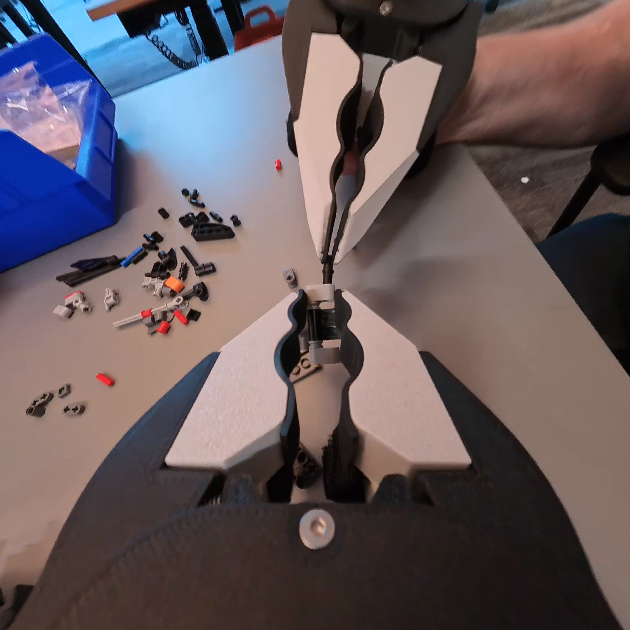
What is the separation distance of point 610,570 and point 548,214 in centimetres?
125.9

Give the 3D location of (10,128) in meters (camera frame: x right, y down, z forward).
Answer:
(-0.345, -0.211, 0.349)

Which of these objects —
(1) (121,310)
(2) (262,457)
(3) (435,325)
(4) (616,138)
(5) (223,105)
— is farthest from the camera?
(5) (223,105)

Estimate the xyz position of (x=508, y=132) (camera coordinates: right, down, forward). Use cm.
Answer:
(16.6, -15.5, 25.6)

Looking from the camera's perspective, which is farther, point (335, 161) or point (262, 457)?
point (335, 161)

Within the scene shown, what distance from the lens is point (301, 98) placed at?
0.142 meters

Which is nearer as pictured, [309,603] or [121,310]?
[309,603]

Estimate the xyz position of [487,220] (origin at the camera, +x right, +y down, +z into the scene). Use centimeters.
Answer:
(12.5, -6.8, 21.3)

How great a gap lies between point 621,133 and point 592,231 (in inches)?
3.49

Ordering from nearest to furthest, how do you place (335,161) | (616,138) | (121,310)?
(335,161)
(121,310)
(616,138)

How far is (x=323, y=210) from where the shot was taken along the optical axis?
5.56 inches

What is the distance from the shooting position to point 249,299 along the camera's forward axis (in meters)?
0.229

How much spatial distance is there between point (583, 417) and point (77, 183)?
1.315ft

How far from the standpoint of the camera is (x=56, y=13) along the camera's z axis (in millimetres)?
3777

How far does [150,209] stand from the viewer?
0.315 metres

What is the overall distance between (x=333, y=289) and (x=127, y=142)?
1.359ft

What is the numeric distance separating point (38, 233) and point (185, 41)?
3071 mm

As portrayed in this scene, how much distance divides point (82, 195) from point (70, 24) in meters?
5.330

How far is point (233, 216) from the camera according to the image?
26.8cm

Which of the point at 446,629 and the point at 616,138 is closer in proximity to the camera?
the point at 446,629

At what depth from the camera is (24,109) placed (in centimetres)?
34.3

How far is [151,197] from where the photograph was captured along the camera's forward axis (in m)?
0.325

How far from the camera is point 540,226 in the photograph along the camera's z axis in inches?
40.70
